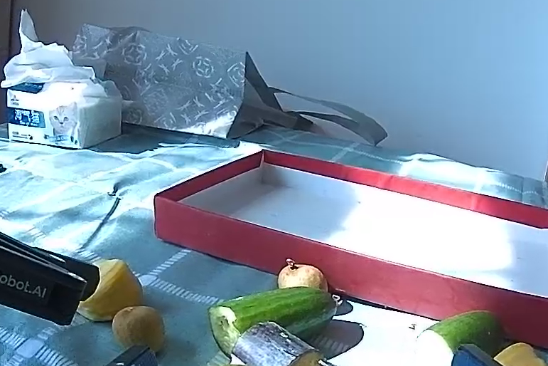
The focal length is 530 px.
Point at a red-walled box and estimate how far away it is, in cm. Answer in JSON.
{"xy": [389, 241], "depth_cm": 43.4}
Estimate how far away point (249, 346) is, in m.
0.247
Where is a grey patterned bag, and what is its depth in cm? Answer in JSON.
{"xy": [185, 86], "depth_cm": 67.1}
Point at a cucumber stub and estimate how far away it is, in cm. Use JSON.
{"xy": [477, 327], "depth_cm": 27.6}
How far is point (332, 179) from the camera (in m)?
0.527
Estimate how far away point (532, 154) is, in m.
0.809
